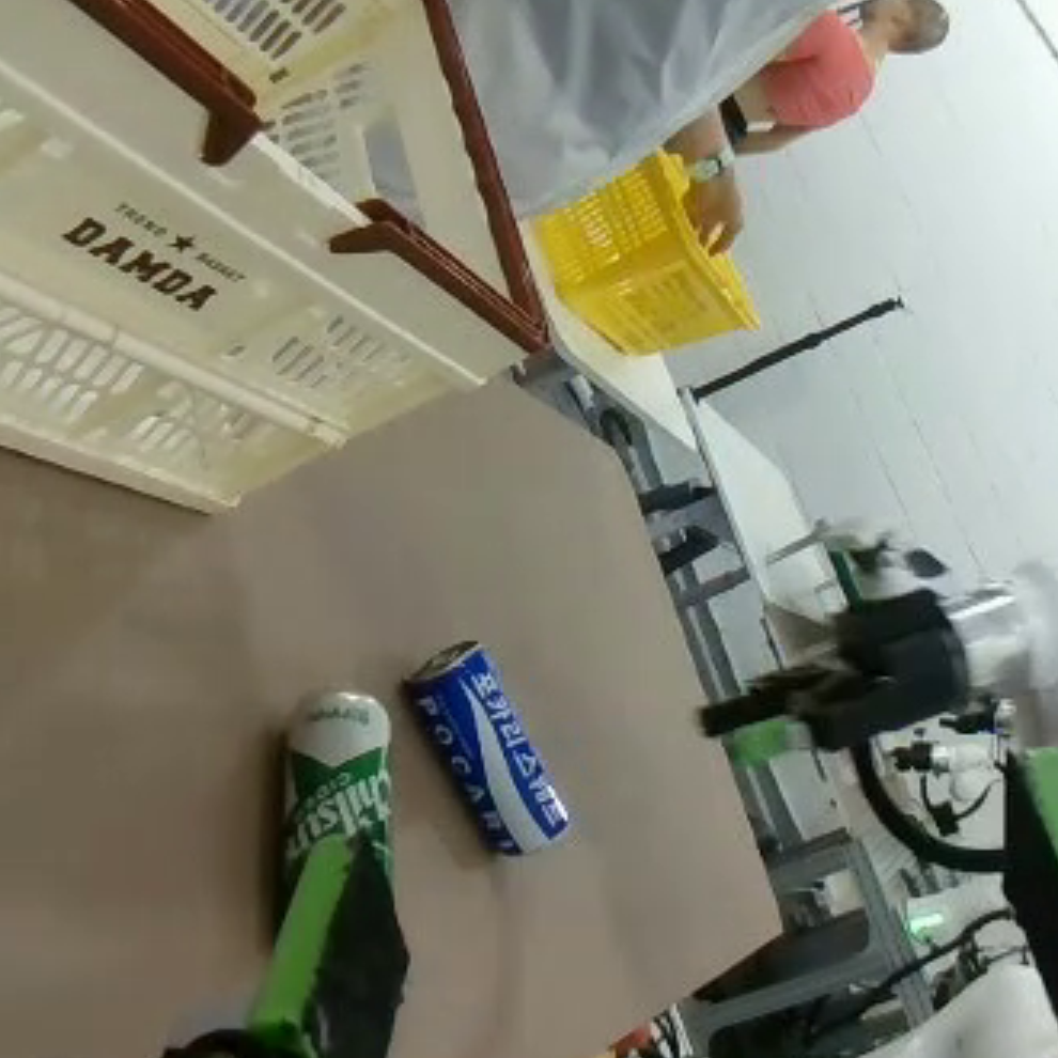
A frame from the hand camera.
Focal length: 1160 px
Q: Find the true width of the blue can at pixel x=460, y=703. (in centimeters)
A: 5.1 cm
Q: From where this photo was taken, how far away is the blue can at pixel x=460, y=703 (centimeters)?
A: 67.7 cm
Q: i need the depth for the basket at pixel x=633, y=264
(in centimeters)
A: 152.3 cm
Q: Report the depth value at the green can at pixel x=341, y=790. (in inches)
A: 20.1 in
